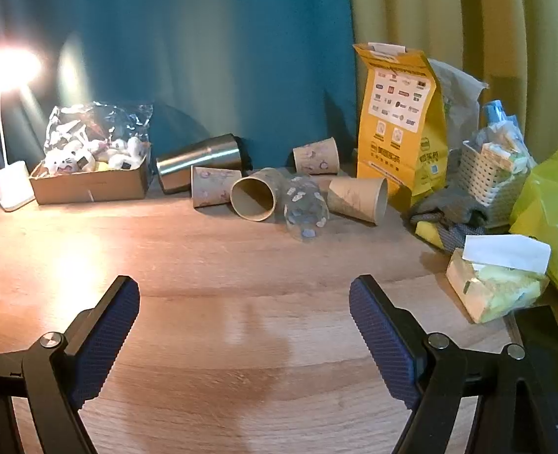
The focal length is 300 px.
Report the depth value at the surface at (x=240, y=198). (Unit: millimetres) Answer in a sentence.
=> Relative to the camera, the surface at (x=240, y=198) sits at a depth of 486 mm.
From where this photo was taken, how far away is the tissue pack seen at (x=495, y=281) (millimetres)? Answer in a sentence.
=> From the viewpoint of this photo, the tissue pack seen at (x=495, y=281) is 274 mm away.
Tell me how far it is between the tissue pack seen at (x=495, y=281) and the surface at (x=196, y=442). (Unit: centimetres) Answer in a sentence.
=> Between the tissue pack seen at (x=495, y=281) and the surface at (x=196, y=442), the distance is 33.5 cm.
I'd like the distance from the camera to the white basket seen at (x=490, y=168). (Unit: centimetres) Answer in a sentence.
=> The camera sees the white basket seen at (x=490, y=168) at a depth of 37.0 cm.
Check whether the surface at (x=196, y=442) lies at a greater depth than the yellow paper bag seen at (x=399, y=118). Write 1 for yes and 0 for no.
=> 0
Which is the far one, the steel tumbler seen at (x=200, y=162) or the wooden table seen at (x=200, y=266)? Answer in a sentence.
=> Checking the steel tumbler seen at (x=200, y=162) against the wooden table seen at (x=200, y=266), the farther from the camera turns out to be the steel tumbler.
